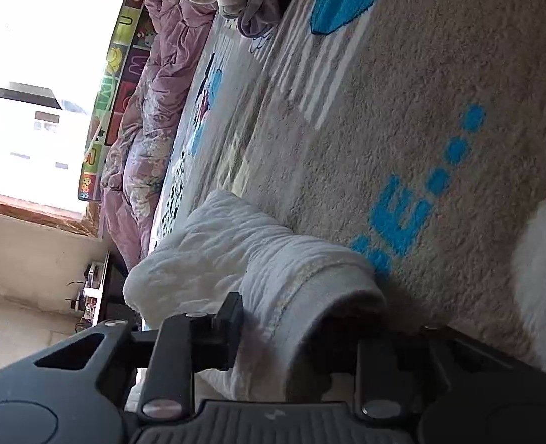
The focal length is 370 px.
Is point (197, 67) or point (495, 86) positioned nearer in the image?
point (495, 86)

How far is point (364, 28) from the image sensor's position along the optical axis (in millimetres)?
180

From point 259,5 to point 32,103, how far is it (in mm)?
1780

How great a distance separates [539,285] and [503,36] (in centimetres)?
7.8

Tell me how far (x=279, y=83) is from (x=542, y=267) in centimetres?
26.7

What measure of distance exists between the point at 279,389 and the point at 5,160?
7.264 feet

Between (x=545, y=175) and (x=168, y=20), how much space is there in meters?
1.548

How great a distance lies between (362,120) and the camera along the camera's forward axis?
16.8 cm

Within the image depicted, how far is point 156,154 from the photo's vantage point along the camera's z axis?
55.71 inches

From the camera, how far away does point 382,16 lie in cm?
16.3

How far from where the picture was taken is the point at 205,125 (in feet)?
2.185

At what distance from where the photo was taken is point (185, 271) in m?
0.166

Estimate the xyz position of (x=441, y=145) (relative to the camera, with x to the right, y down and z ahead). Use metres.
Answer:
(0.058, -0.026, 0.119)

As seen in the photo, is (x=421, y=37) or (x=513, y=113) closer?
(x=513, y=113)

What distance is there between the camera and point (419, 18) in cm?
13.5

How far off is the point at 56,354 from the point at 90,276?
6.956 feet

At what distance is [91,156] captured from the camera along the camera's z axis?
170.6 cm

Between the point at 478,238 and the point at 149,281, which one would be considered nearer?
the point at 478,238

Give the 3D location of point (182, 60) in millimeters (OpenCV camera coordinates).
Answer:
(-337, -597, 1272)

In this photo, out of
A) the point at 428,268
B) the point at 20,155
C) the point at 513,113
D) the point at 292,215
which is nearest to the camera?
the point at 513,113

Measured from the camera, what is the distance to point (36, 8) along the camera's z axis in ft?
4.431

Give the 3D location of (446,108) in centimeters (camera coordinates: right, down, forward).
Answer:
(6.1, -3.9, 11.7)

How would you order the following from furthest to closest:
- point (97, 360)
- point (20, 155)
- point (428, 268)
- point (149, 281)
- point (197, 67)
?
point (20, 155)
point (197, 67)
point (149, 281)
point (428, 268)
point (97, 360)
